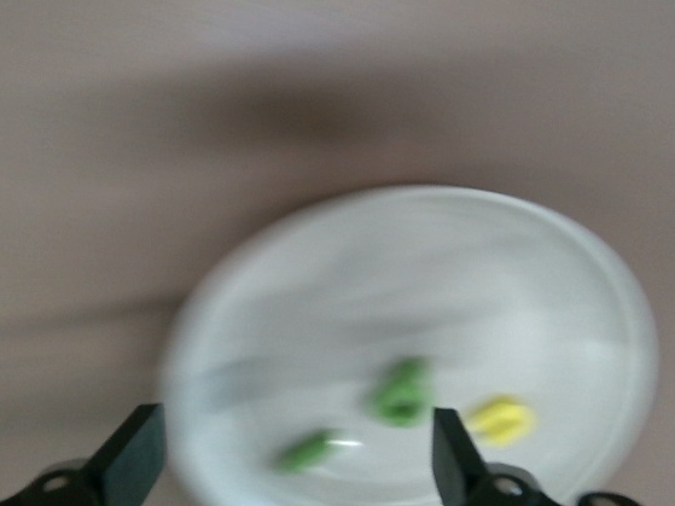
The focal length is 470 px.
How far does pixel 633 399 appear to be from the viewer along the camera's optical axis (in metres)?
0.201

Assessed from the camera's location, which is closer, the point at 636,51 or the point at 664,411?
the point at 636,51

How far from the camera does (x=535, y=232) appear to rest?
0.589 ft

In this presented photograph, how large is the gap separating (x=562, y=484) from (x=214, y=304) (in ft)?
0.607

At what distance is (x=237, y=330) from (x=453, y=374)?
0.328 ft

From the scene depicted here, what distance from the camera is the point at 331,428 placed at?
222 millimetres

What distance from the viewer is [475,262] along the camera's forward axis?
0.194 meters

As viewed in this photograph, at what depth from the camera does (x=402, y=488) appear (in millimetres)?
238

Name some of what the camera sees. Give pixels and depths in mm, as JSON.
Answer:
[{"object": "beige plate", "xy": [572, 271], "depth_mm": 188}]

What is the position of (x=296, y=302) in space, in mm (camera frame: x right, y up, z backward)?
(-17, -21, -196)

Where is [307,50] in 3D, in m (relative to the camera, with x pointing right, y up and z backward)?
(-0.011, 0.072, -0.164)

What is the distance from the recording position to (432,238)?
188mm

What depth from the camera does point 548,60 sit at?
0.556ft

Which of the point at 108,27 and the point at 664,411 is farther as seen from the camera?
the point at 664,411

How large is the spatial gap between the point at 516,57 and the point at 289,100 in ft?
0.275

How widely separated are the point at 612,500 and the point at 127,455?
0.116 m

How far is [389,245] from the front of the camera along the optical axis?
0.618ft

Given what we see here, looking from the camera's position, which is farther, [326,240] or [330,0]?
[326,240]
